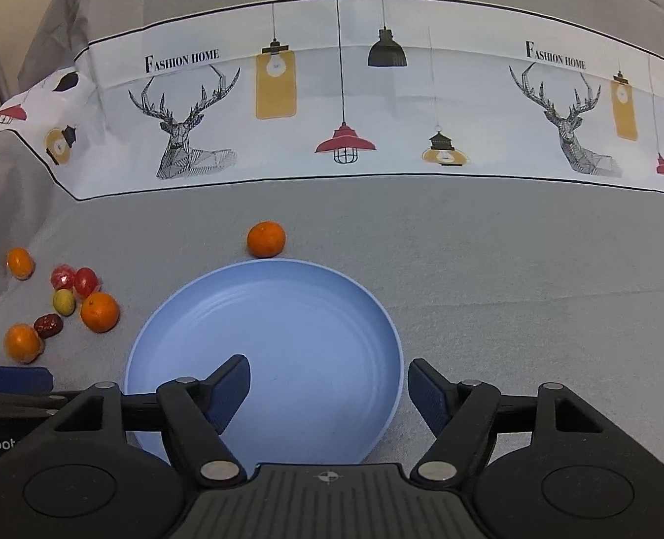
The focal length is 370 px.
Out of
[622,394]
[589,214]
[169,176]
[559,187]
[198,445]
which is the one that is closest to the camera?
[198,445]

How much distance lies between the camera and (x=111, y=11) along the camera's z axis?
424mm

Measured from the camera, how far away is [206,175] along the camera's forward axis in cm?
47.6

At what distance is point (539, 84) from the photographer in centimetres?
47.5

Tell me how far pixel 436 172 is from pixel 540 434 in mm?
430

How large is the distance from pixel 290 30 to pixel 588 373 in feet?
1.873

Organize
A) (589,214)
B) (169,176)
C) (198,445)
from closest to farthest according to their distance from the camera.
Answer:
(198,445) < (589,214) < (169,176)

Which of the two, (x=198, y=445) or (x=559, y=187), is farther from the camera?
(x=559, y=187)

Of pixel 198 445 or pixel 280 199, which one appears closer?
pixel 198 445

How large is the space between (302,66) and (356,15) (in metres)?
0.117

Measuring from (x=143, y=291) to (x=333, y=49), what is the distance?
1.387 ft

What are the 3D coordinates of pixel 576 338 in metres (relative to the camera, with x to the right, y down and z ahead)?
(0.212, 0.059, 0.265)

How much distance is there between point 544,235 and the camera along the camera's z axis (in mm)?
363

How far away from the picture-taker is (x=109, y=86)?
48.8 cm

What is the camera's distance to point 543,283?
0.314 m

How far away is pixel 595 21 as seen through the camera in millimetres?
417

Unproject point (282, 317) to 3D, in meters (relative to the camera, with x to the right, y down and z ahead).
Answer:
(-0.040, 0.039, 0.296)

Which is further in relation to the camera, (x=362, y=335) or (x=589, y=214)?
(x=589, y=214)

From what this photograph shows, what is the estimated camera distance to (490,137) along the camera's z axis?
1.614 ft

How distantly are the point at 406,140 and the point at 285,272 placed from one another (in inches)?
11.62

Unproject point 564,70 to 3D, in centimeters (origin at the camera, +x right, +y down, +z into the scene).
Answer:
(39.1, -33.9, 46.3)

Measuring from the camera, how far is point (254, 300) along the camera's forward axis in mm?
308
